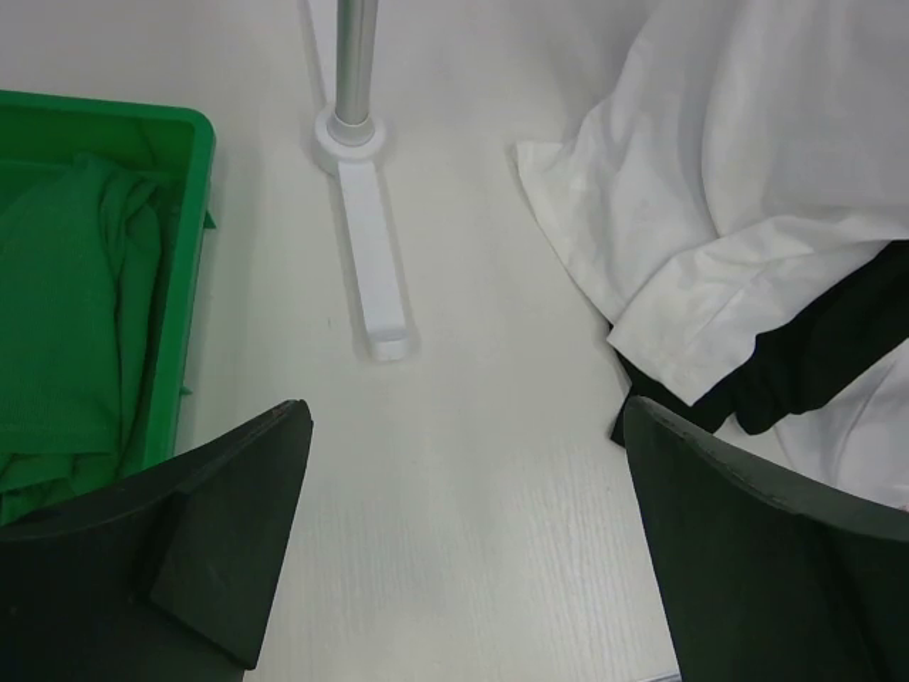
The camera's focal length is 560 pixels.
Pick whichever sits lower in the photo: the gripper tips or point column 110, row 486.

In the photo, point column 110, row 486 appears lower than the gripper tips.

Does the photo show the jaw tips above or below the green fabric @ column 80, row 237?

The jaw tips appear below the green fabric @ column 80, row 237 in the photo.

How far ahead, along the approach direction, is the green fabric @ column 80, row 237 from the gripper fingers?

The green fabric @ column 80, row 237: 192 mm.

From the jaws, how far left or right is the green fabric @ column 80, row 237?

Roughly 246 mm left.

